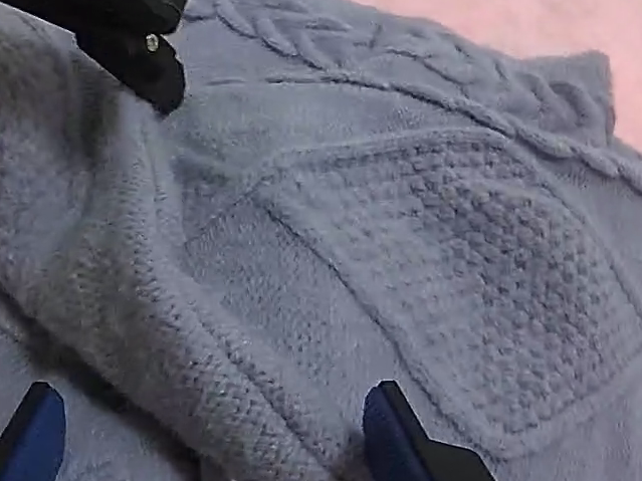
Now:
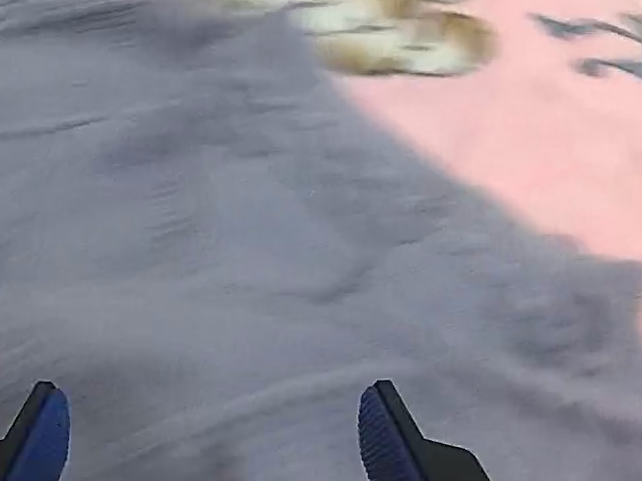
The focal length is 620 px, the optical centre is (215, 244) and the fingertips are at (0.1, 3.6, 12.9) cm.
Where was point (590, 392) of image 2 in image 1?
[592, 149]
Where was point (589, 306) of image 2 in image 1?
[561, 95]
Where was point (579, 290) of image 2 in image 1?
[547, 80]
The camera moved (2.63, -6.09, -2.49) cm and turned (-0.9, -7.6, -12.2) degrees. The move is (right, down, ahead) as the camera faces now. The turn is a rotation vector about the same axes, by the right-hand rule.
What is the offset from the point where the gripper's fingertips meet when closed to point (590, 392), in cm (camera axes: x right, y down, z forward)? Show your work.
In image 1: (592, 149)
Lens distortion: too large to triangulate
Depth: about 21.6 cm
Right of the camera: about 15.4 cm
Down from the camera: about 6.1 cm
From the fingertips = (right, down, depth) - fingertips = (15.4, 6.1, 21.6) - (0.1, 3.6, 12.9) = (15.3, 2.5, 8.7) cm
Between the fingers? no
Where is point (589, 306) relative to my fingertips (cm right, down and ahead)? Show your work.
In image 1: (561, 95)
Lens distortion: too large to triangulate
Depth: about 24.2 cm
Right of the camera: about 16.9 cm
Down from the camera: about 2.8 cm
From the fingertips = (right, down, depth) - fingertips = (16.9, 2.8, 24.2) - (0.1, 3.6, 12.9) = (16.8, -0.8, 11.3) cm
Between the fingers? no
